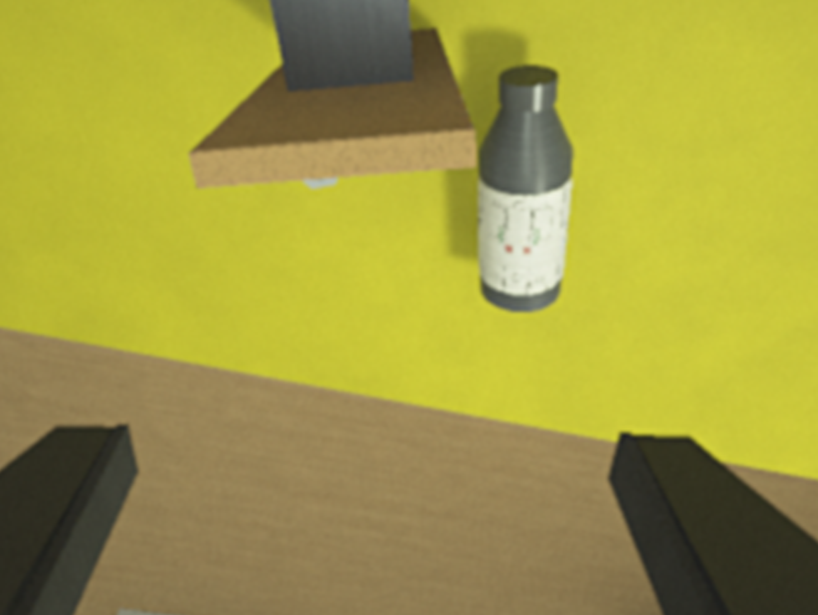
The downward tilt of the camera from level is 49 degrees.
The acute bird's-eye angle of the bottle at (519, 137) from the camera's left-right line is 86 degrees.
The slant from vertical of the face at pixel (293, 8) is 90 degrees.
